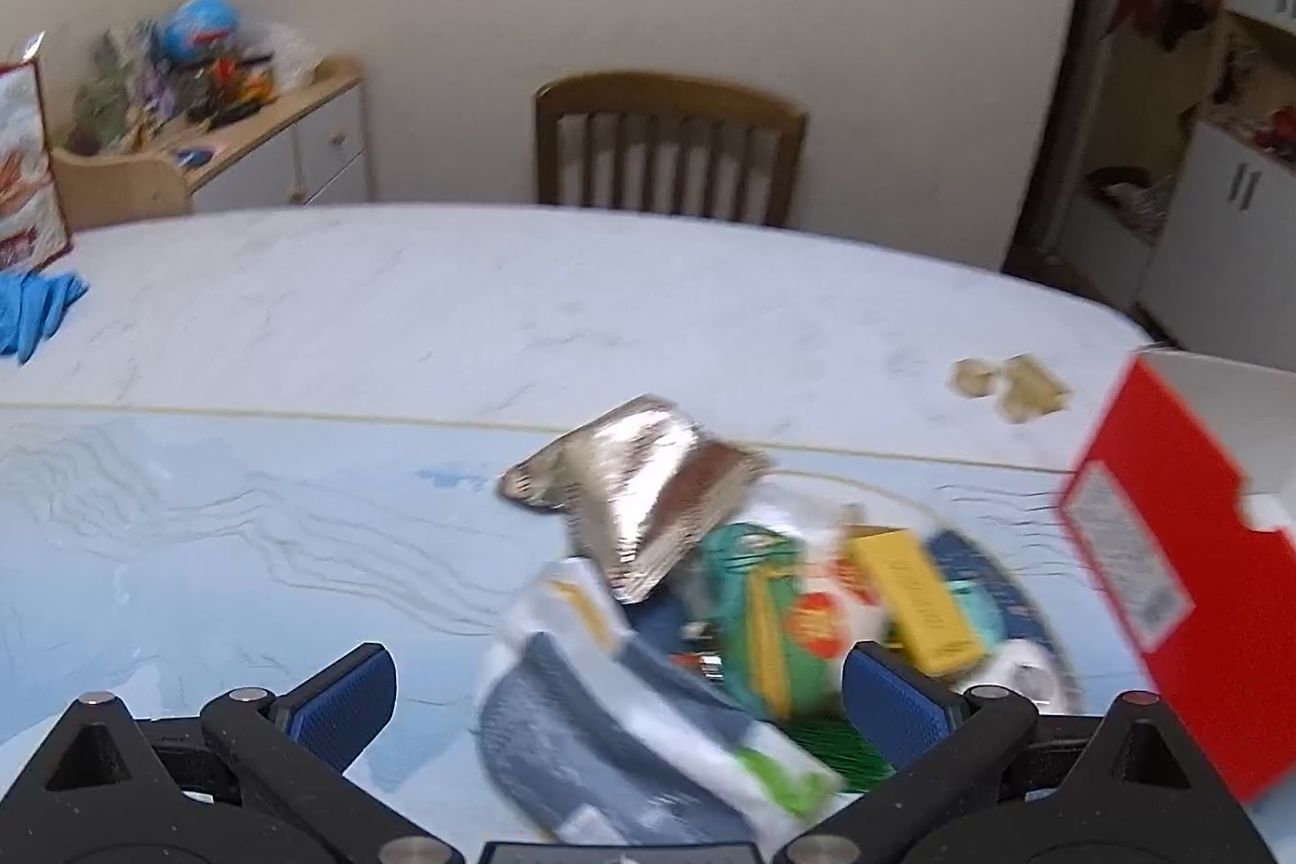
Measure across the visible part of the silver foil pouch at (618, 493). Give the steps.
Actual span ≈ 7.7 cm
Edges: (571, 547), (689, 416)
Span in pixels = sqrt((689 - 571)^2 + (547 - 416)^2) = 176 px
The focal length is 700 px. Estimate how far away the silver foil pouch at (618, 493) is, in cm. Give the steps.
Depth = focal length * actual span / span in pixels = 700 * 7.7 / 176 = 30.6 cm
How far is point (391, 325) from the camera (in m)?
0.435
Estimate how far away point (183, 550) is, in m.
0.287
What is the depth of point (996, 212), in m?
1.197
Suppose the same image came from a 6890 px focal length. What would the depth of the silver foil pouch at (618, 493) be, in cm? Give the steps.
Depth = focal length * actual span / span in pixels = 6890 * 7.7 / 176 = 301.4 cm
